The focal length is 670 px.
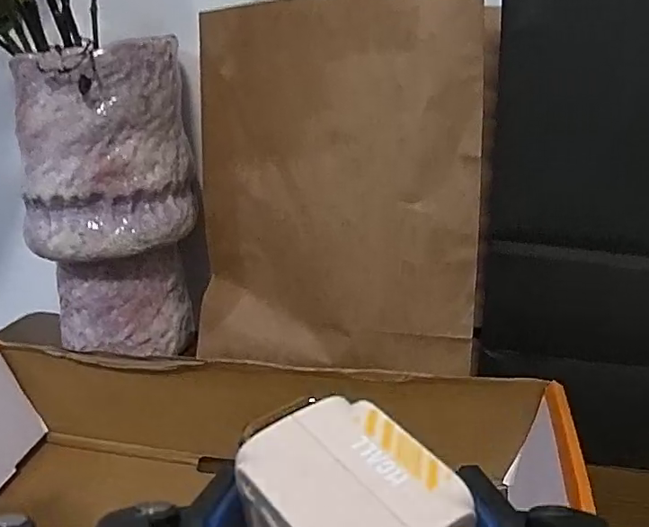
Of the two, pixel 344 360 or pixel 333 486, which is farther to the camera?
pixel 344 360

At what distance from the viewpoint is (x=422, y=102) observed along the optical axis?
15.49 inches

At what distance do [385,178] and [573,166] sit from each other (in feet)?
0.396

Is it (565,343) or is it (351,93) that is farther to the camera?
(351,93)

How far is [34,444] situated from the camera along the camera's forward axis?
1.235 feet

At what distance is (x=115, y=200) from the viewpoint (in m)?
0.435

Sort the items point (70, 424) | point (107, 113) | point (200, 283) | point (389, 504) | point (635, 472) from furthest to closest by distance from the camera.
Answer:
point (200, 283) → point (107, 113) → point (70, 424) → point (635, 472) → point (389, 504)

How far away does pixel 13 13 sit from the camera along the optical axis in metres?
0.414

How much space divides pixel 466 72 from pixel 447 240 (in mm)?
104

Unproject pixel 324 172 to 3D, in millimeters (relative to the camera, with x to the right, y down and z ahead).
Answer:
(0, -58, 424)

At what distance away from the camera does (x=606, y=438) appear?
356 mm

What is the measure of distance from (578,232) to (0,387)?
13.51 inches

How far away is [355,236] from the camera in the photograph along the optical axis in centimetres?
42.1

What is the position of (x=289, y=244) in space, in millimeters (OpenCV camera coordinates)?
(-23, -13, 447)

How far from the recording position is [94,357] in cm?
36.4

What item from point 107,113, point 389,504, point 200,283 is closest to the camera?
point 389,504

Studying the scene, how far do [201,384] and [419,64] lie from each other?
0.226 m

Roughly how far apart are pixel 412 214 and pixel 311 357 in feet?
0.388

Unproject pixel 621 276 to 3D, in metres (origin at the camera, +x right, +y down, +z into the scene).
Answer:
(0.158, 0.005, 0.333)

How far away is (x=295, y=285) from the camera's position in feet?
1.484

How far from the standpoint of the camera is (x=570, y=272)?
1.125 feet

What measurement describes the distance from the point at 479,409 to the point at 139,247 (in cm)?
25.0

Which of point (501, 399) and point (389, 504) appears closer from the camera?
point (389, 504)
